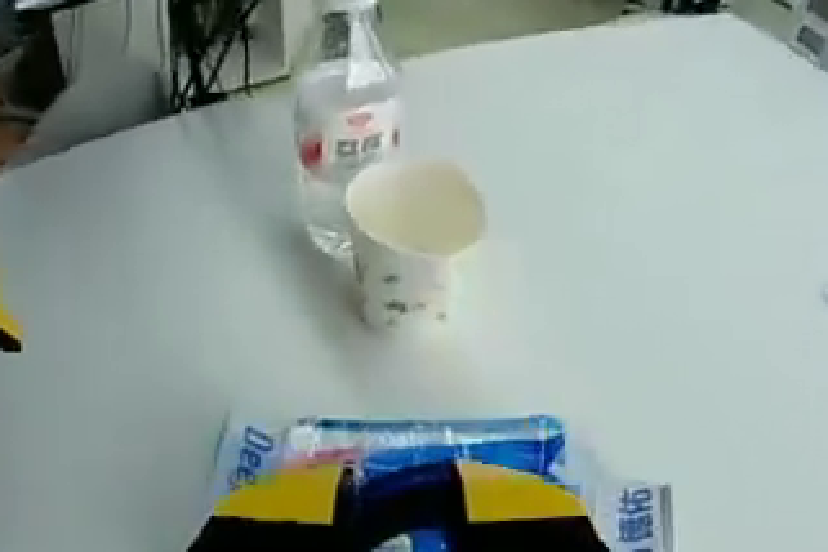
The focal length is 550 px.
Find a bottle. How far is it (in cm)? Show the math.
Position in the image: (349, 107)
Endpoints: (295, 108), (401, 108)
Apparent size = 401 - 295 = 106 px
True size ≈ 5.5 cm
Depth = focal length · true size / apparent size = 550 · 5.5 / 106 = 28.5 cm
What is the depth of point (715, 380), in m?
0.277
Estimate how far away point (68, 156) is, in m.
0.421
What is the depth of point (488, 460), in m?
0.222
